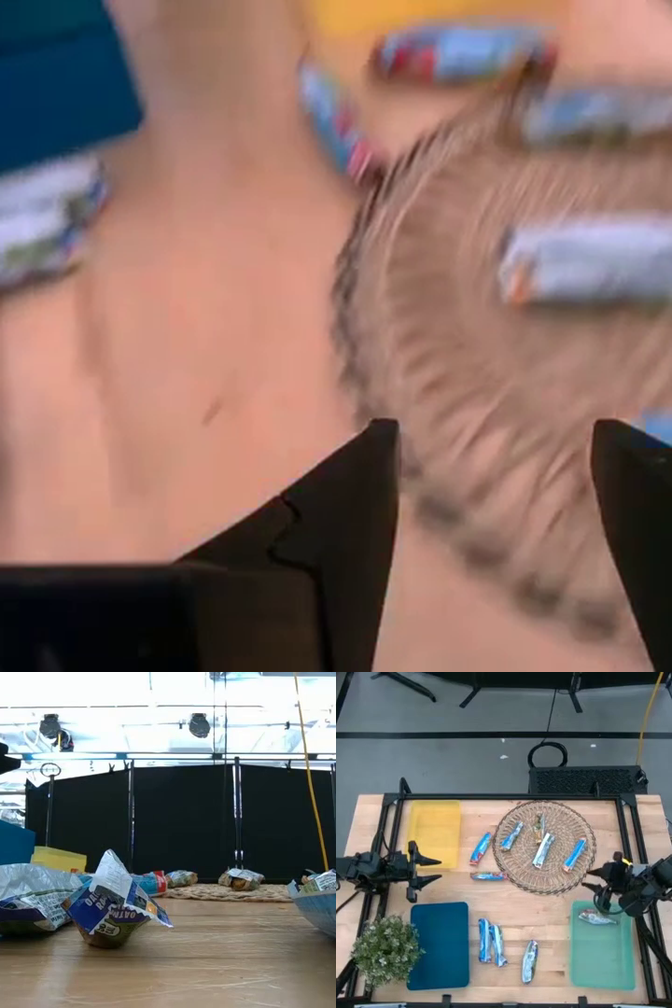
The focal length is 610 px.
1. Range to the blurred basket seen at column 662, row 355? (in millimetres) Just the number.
268
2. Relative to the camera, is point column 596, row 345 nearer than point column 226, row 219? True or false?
true
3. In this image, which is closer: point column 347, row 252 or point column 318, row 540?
point column 318, row 540
